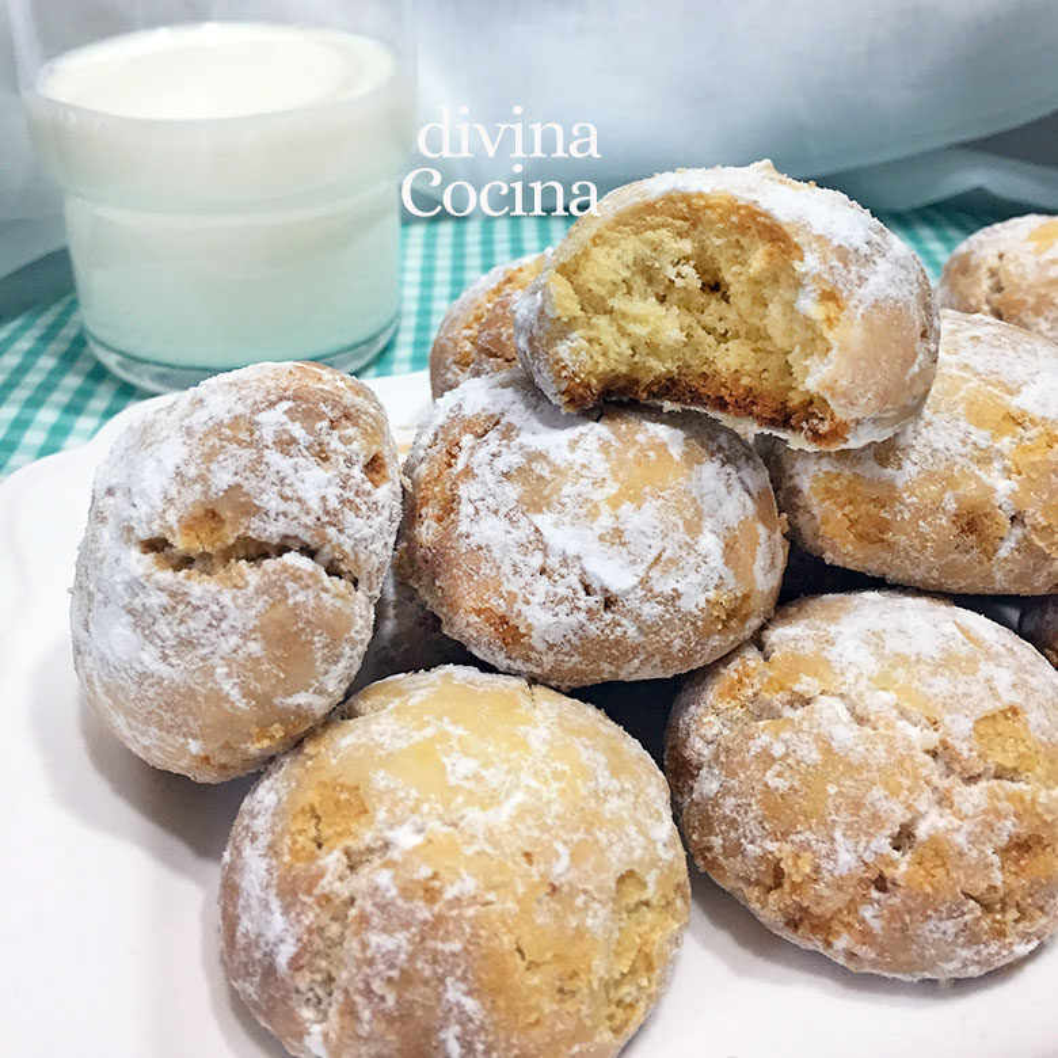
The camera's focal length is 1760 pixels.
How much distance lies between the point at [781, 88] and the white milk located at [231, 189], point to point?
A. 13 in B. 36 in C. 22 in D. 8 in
D
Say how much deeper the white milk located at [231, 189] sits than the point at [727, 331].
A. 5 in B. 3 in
A
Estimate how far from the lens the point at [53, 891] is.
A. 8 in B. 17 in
A
